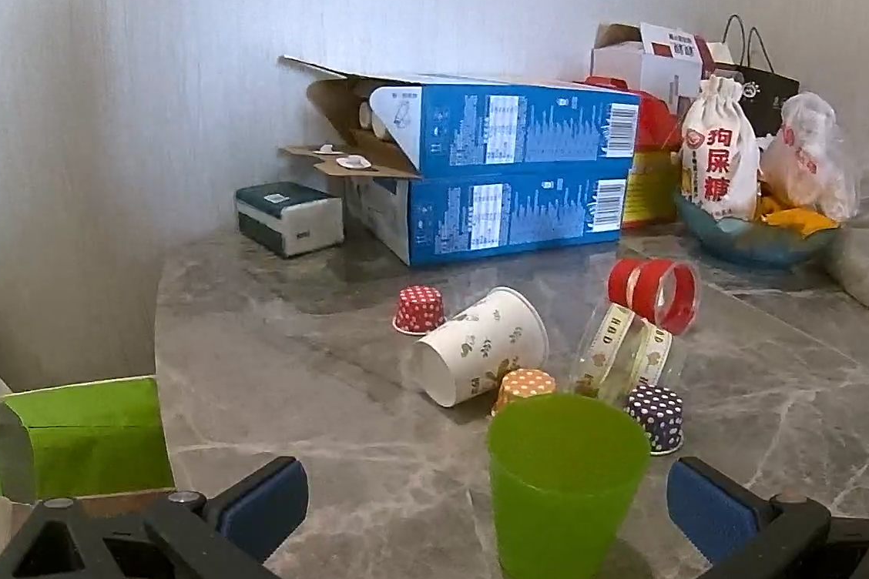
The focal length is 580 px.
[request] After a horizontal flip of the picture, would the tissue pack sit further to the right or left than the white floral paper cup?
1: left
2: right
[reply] 2: right
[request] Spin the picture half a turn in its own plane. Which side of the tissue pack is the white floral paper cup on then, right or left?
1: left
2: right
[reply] 1: left
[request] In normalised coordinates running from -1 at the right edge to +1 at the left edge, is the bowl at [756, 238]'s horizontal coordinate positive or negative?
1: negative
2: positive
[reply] 1: negative
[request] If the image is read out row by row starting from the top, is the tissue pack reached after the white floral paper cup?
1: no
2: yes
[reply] 1: no
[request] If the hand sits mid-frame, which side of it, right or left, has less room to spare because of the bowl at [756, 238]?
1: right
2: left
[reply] 1: right
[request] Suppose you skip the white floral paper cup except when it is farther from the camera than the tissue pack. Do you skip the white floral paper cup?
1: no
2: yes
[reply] 2: yes
